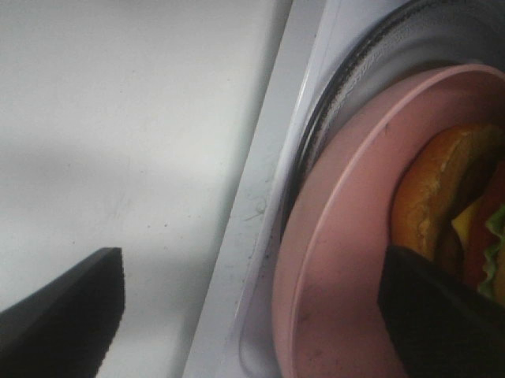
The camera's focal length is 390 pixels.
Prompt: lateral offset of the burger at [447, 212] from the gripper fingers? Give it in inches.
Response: Roughly 4.1 inches to the right for the burger at [447, 212].

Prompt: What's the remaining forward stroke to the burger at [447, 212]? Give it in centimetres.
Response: The burger at [447, 212]: 8.5 centimetres.

